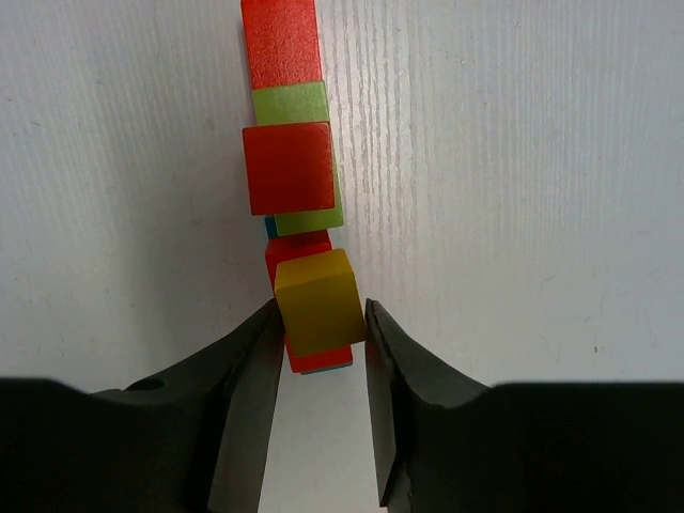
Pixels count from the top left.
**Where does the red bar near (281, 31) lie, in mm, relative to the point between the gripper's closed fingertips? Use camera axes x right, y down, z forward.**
(-14, -96, -7)

